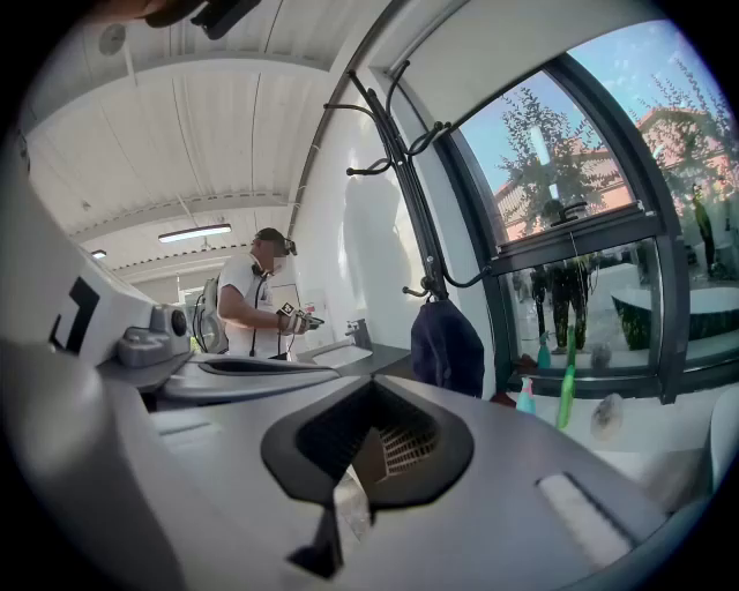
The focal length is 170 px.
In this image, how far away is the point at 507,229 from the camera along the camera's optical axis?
0.610 metres

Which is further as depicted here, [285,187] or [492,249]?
[285,187]

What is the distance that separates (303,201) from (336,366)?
237.1cm

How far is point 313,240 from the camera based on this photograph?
6.594 ft

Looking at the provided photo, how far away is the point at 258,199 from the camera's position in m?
2.259

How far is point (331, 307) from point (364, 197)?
1109 mm

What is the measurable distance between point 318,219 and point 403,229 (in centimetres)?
134.3

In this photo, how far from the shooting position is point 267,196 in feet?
7.653

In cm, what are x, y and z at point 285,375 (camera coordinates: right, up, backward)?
(-5.2, -5.1, -9.4)

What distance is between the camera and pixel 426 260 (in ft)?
1.128

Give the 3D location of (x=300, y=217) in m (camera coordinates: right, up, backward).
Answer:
(-1.093, 1.165, -2.471)

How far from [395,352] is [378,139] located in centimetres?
113.3

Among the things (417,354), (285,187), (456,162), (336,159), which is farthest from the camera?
(285,187)

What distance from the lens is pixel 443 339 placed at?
24.3 centimetres

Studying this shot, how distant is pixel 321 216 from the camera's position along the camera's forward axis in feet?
5.392

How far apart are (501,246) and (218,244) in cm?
478.9

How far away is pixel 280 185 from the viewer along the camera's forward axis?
2.194 metres

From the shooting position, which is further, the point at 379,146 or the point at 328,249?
the point at 328,249

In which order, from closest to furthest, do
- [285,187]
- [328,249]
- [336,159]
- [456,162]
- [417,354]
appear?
[417,354]
[456,162]
[336,159]
[328,249]
[285,187]

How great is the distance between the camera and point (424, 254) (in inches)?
13.80

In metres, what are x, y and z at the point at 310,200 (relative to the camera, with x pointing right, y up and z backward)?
(-0.765, 1.154, -1.960)

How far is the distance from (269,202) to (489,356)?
3.209m
